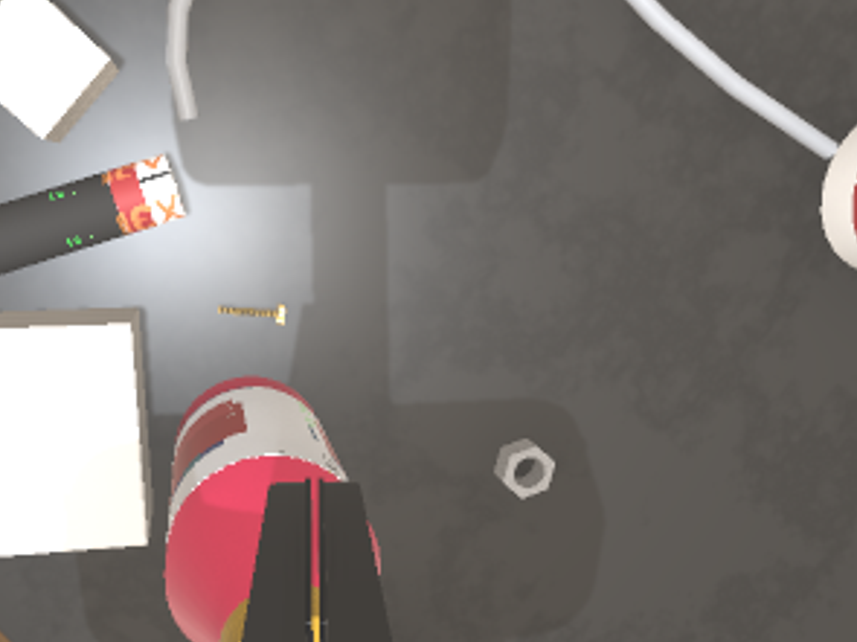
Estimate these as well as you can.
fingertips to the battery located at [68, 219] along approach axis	145 mm
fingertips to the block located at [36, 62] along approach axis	151 mm
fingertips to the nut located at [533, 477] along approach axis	145 mm
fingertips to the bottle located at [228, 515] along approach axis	48 mm
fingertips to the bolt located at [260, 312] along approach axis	155 mm
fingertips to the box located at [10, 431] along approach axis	107 mm
